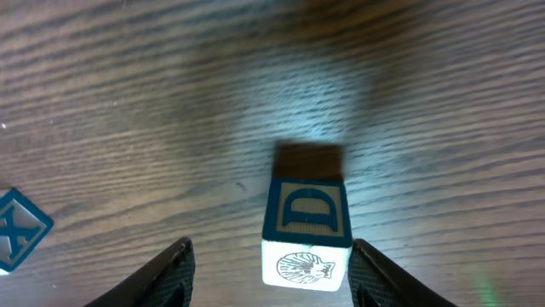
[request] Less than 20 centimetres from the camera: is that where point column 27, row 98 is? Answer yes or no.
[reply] Yes.
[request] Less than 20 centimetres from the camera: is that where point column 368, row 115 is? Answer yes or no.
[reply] Yes.
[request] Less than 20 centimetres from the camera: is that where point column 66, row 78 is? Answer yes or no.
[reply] Yes.
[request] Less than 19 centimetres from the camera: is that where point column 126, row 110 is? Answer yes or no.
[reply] Yes.
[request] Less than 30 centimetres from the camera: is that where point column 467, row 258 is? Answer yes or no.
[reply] Yes.
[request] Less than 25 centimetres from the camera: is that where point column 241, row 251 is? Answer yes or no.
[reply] Yes.
